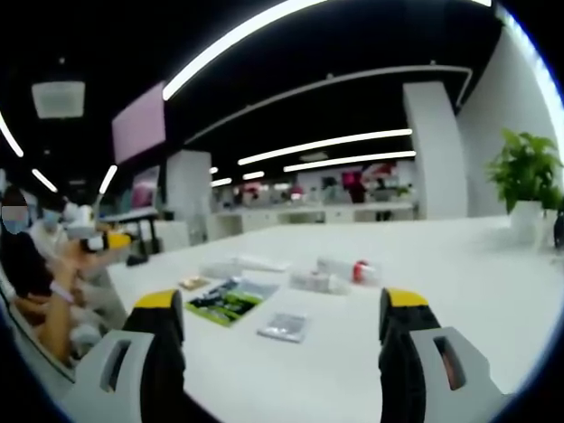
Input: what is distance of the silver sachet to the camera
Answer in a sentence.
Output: The silver sachet has a depth from the camera of 23.9cm.
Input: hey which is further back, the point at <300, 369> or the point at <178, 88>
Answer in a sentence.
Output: Between the point at <300, 369> and the point at <178, 88>, the more distant from the lens is the point at <178, 88>.
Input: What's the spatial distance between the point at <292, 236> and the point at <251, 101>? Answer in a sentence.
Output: The real-world distance between the point at <292, 236> and the point at <251, 101> is approximately 298.8cm.
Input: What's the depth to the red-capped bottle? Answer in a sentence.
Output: The distance between the lens and the red-capped bottle is 38.2cm.
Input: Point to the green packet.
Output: <228, 300>
